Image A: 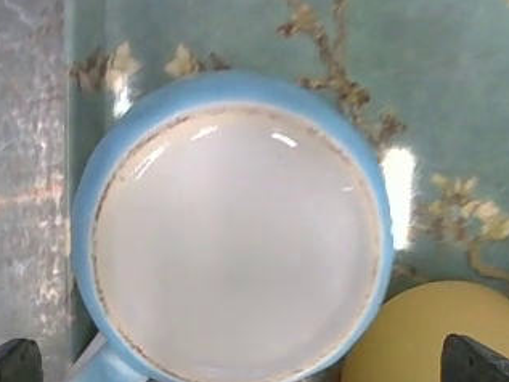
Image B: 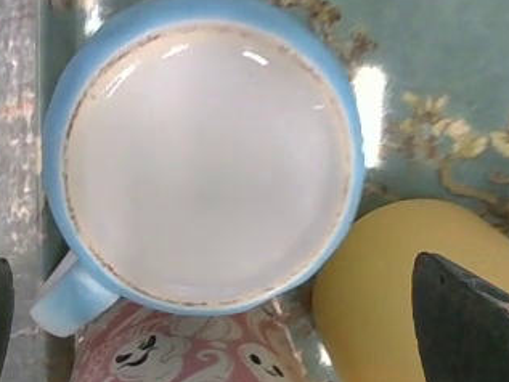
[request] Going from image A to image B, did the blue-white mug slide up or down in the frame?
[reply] up
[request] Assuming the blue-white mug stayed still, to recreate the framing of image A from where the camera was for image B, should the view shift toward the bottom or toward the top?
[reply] toward the top
